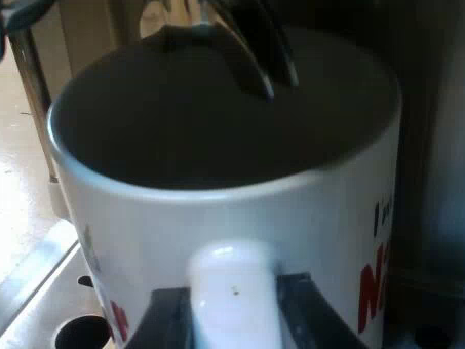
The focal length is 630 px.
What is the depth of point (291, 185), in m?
0.12
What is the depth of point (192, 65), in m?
0.14
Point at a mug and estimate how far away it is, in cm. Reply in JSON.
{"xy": [215, 189], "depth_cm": 11.8}
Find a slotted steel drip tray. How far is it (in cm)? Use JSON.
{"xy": [36, 346], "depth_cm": 21.1}
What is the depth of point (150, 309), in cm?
10.0
